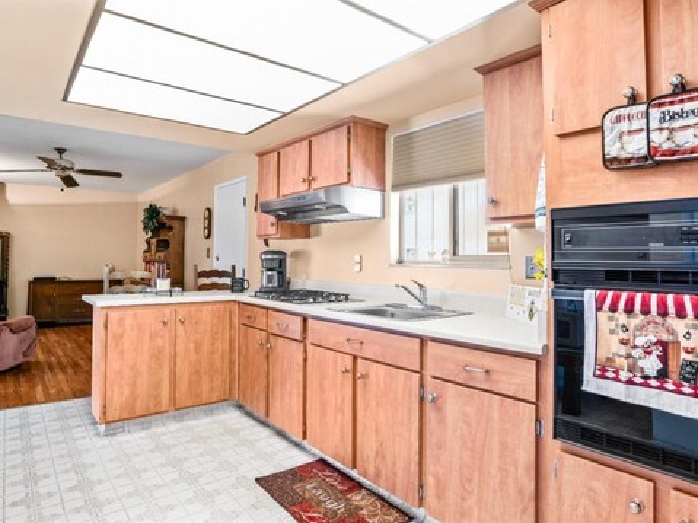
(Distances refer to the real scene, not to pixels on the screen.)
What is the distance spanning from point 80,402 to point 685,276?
4054 mm

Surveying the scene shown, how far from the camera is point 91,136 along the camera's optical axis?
4.36m

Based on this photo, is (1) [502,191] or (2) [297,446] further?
(2) [297,446]

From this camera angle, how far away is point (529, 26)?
1844 mm

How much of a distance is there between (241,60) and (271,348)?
5.79 feet

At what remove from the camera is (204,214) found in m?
5.66

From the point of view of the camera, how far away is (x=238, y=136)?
11.7 feet

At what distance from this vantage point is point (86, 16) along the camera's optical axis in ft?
6.01

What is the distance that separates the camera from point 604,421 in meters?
1.37

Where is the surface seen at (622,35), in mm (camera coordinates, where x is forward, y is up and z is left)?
(1346, 684, -828)

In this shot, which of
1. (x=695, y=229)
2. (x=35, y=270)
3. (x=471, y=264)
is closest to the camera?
(x=695, y=229)

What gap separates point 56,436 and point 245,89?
8.46ft

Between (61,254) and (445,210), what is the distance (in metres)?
7.77

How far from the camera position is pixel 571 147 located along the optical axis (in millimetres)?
1471

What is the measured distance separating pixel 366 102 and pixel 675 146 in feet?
5.92

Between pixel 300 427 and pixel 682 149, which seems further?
pixel 300 427

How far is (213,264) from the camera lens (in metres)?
5.49

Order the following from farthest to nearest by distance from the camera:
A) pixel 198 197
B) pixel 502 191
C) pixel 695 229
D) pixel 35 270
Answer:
pixel 35 270, pixel 198 197, pixel 502 191, pixel 695 229

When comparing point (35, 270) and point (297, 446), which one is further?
point (35, 270)

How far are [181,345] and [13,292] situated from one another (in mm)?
6375

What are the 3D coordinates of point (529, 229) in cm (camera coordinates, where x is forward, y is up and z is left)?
(227, 17, -93)

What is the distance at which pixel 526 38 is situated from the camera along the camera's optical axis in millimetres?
1950

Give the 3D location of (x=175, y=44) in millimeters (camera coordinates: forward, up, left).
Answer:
(2001, 1004, 803)
